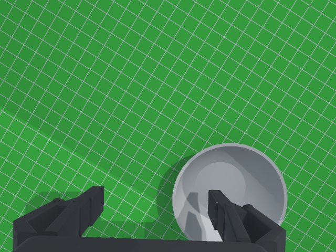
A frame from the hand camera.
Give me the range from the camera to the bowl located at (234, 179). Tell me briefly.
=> 6.9 inches.
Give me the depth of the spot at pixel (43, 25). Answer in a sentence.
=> It's about 6.9 inches away.
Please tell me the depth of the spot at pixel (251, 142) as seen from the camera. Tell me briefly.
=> Estimated at 7.0 inches.
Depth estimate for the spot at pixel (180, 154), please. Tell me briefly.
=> Somewhere near 7.1 inches.
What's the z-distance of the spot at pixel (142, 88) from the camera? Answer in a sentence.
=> The depth is 7.0 inches.
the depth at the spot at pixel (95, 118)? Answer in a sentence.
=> The camera is 7.0 inches from the spot at pixel (95, 118).
